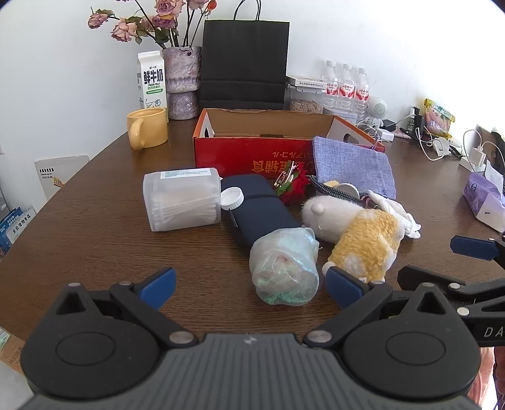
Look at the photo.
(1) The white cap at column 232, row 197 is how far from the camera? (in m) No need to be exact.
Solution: About 0.27 metres.
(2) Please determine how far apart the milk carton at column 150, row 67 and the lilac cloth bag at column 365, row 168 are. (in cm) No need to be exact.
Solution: About 61 centimetres.
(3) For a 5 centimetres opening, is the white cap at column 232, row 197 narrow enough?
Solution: Yes.
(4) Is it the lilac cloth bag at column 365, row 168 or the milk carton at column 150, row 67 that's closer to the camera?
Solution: The lilac cloth bag.
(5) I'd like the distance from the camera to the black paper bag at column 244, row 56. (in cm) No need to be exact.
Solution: About 59 centimetres.
